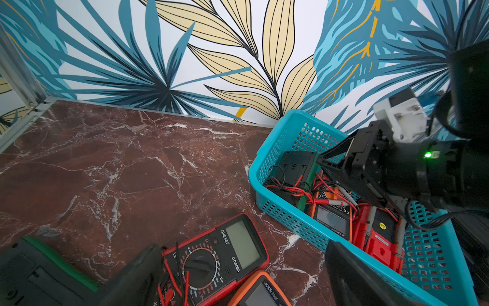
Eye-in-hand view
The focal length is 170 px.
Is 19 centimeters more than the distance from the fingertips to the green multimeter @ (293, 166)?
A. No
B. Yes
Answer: A. No
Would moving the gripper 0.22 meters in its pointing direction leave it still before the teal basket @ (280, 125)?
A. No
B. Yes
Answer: B. Yes
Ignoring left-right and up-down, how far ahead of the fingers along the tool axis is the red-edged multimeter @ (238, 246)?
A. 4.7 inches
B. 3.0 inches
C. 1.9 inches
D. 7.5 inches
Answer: A. 4.7 inches
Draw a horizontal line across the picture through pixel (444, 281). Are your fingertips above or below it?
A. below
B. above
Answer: B. above
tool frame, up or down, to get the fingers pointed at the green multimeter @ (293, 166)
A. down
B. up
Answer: A. down
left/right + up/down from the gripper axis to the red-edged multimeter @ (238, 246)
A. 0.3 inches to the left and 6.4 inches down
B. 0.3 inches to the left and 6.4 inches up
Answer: A. 0.3 inches to the left and 6.4 inches down
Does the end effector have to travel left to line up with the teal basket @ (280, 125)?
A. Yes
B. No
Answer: B. No
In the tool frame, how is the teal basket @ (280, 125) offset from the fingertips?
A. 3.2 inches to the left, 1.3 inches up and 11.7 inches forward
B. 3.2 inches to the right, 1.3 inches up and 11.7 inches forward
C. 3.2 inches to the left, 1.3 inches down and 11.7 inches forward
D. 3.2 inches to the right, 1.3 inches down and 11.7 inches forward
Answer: D. 3.2 inches to the right, 1.3 inches down and 11.7 inches forward
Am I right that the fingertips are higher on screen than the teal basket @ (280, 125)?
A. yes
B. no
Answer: B. no
